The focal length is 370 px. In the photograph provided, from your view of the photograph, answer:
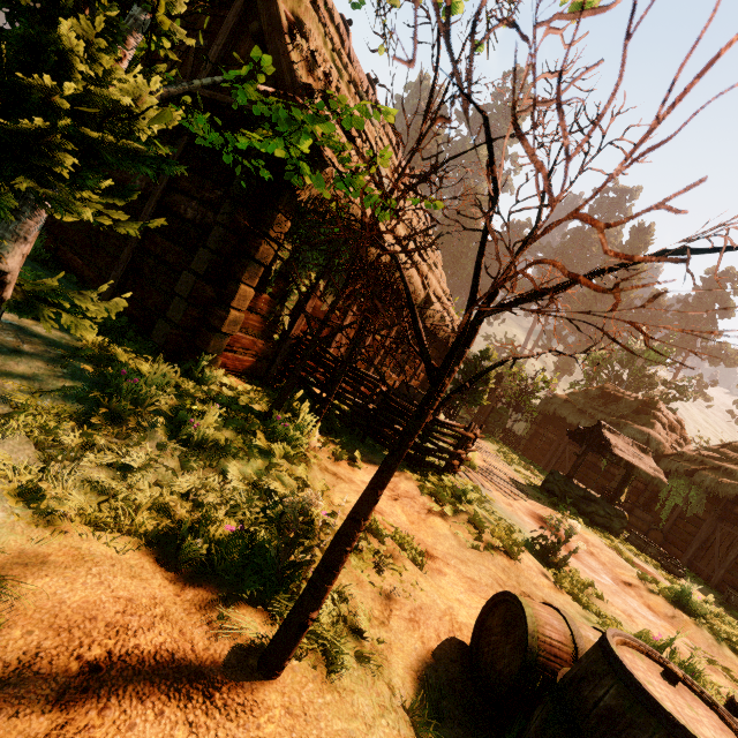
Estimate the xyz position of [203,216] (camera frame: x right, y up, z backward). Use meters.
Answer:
(-2.48, 2.29, -5.53)

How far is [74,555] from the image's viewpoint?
1.99 m

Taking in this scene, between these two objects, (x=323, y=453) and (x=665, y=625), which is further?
(x=665, y=625)

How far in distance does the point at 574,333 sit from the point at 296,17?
68.9 metres

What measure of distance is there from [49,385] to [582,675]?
4.27 m

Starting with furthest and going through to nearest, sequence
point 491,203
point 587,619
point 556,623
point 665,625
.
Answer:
1. point 665,625
2. point 587,619
3. point 556,623
4. point 491,203

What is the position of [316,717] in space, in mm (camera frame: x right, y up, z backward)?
(-249, -1657, -1753)

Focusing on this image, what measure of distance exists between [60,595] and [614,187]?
291 feet

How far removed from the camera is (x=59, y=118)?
6.06 feet

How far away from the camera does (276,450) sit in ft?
14.1

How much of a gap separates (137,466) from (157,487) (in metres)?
0.24

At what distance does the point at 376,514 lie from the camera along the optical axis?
162 inches

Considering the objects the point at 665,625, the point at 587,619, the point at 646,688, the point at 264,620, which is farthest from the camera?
the point at 665,625

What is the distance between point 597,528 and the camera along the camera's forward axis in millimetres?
10734

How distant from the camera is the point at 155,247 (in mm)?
5867

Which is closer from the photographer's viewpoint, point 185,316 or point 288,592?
point 288,592

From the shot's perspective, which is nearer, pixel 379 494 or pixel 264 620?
pixel 379 494

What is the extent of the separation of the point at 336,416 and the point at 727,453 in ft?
61.1

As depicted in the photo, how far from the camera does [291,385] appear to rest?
4.90m

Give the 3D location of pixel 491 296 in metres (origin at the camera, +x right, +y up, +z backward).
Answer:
(0.61, 0.36, -1.83)

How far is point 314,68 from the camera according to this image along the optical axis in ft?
19.0

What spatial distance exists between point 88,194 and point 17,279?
767mm

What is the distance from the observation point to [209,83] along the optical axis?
9.07 feet
